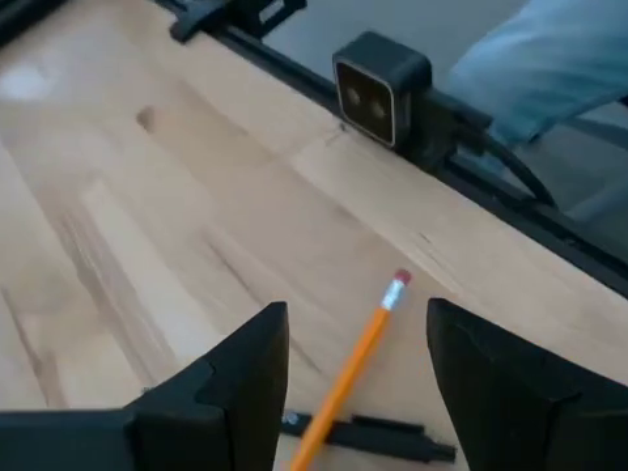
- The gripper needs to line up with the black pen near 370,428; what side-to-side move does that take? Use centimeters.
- 1.2 cm right
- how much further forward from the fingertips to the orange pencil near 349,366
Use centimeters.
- 5.5 cm
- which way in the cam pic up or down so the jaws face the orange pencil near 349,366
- down
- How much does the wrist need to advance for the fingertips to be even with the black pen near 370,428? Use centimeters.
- 3.6 cm
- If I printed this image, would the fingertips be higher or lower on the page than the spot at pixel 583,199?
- lower
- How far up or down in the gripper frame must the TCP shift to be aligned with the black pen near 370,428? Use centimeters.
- 7.3 cm down
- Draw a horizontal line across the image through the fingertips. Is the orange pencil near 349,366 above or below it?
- below
